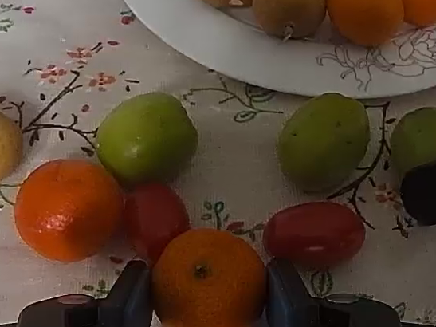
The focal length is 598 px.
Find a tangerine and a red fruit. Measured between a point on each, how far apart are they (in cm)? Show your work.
Tangerine: pixel (210, 286), depth ≈ 13.8 cm
Red fruit: pixel (315, 234), depth ≈ 17.2 cm
Offset across the image ≈ 3.1 cm
Depth offset = 17.2 − 13.8 = 3.4 cm
Straight-line distance = √(offset across the image² + depth offset²) = √(3.1² + 3.4²) = 4.6 cm
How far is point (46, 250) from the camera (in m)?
0.170
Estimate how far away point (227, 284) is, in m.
0.138
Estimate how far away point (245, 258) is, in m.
0.143
